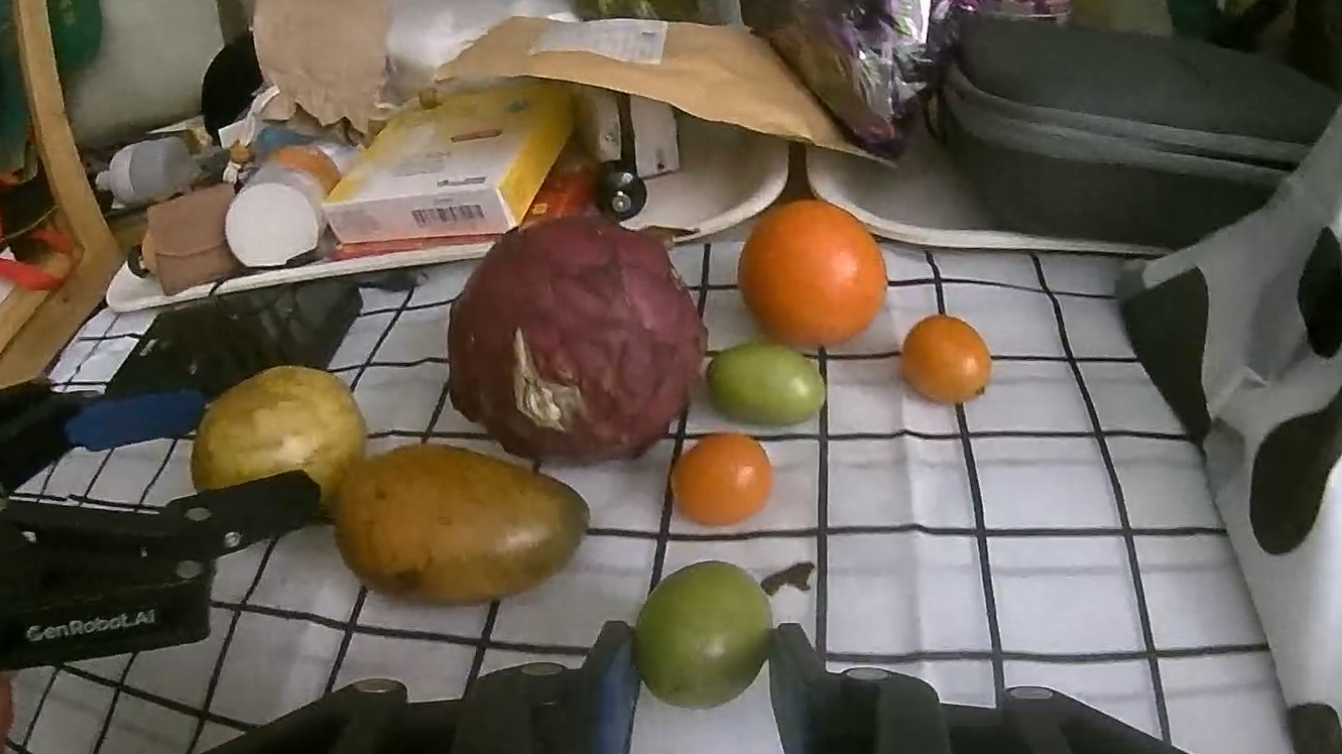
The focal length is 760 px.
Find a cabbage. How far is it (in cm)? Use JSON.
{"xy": [575, 340], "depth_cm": 19.6}
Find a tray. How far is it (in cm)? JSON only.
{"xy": [209, 282], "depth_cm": 34.0}
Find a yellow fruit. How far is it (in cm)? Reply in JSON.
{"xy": [278, 427], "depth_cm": 21.0}
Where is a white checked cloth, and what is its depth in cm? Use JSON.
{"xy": [964, 524], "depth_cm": 20.9}
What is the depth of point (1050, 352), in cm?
25.3
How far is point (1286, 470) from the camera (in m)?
0.168
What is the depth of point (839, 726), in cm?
9.4
